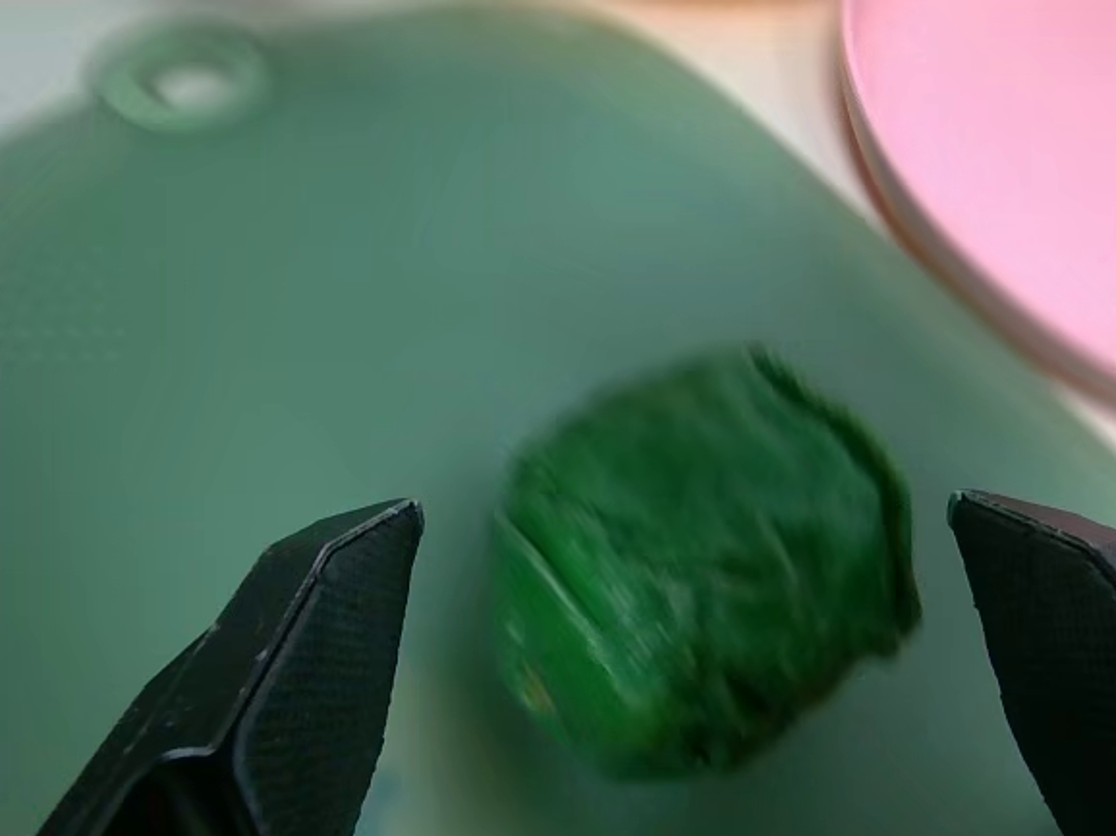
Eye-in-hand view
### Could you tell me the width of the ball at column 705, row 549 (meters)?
about 0.059 m

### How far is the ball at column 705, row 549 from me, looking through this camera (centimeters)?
about 9.6 cm

